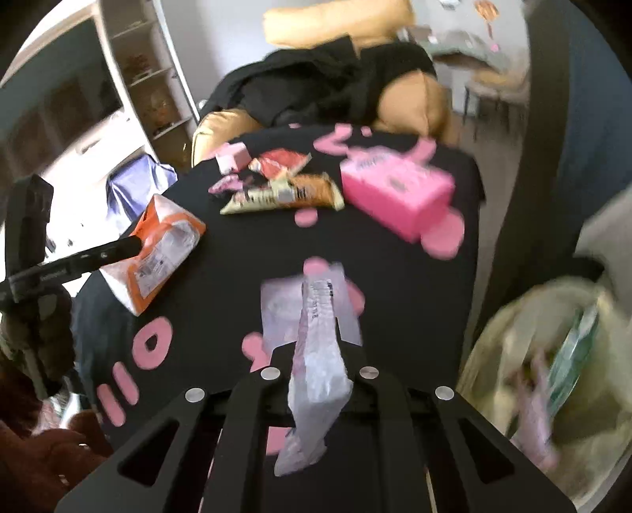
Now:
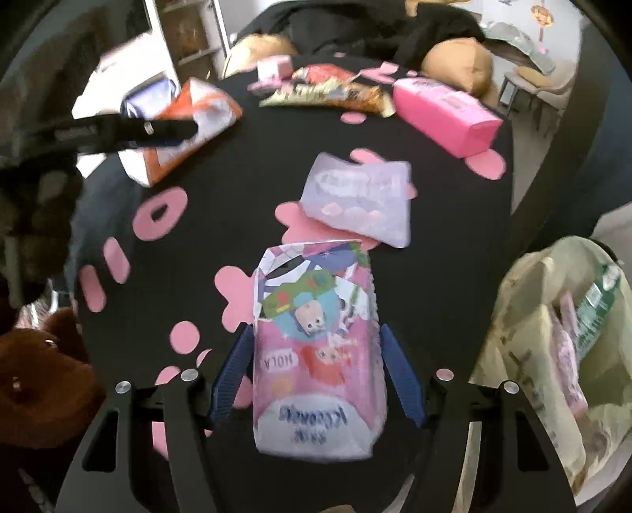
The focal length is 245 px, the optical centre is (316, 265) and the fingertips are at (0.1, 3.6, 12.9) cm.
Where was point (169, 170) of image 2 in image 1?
[151, 299]
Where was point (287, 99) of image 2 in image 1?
[243, 207]
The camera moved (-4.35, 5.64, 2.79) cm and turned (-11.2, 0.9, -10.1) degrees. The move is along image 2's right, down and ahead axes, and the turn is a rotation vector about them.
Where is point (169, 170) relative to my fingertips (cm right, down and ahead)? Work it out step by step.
In image 1: (151, 299)
Lens distortion: too large to triangulate
Depth ≈ 20.2 cm
Right of the camera ≈ -15.0 cm
Down from the camera ≈ -9.7 cm
Offset = (right, down, depth) − fingertips = (-15.0, -9.7, 20.2) − (0.1, 3.6, 12.9) = (-15.1, -13.3, 7.3) cm
Is that point where the fingertips would close? no
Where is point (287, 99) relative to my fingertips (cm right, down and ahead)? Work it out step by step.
In image 1: (243, 207)
Lens distortion: too large to triangulate
Depth ≈ 24.4 cm
Right of the camera ≈ -3.5 cm
Down from the camera ≈ -20.1 cm
Offset = (right, down, depth) − fingertips = (-3.5, -20.1, 24.4) − (0.1, 3.6, 12.9) = (-3.6, -23.7, 11.5) cm
Is that point where the fingertips would close? no
